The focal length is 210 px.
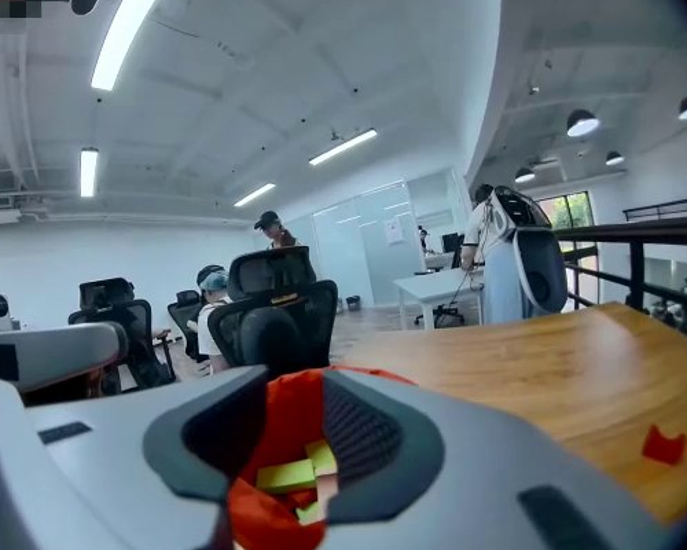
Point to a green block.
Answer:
(287, 476)

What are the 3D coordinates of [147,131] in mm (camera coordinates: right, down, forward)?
(-2902, -2285, 1904)

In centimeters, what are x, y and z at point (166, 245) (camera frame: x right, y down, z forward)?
(-374.4, -63.5, 343.6)

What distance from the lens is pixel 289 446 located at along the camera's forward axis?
0.198m

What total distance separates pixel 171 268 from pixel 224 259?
55.55 inches

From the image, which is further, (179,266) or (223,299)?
(179,266)

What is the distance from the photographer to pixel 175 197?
332.7 cm

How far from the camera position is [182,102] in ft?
5.903

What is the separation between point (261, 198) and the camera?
5.236 meters

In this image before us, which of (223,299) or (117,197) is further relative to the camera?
(117,197)

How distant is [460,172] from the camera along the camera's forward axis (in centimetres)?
339.3

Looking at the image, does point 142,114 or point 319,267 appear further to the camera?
point 319,267

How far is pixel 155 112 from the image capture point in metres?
1.688

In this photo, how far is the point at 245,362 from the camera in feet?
2.160

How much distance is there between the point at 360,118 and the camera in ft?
10.971

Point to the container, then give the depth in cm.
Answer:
(298,403), 20.8 cm

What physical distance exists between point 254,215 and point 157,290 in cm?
333.0

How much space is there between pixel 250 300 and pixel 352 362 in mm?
384

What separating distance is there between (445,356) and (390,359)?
6.19 inches
